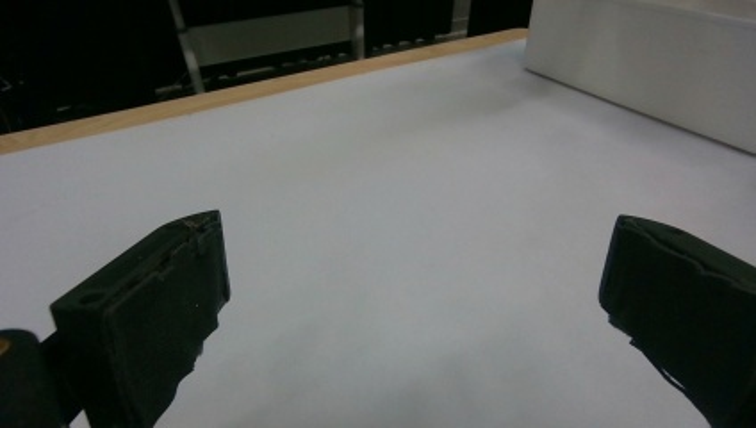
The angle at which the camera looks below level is 40°.
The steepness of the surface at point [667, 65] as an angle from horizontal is 87°.
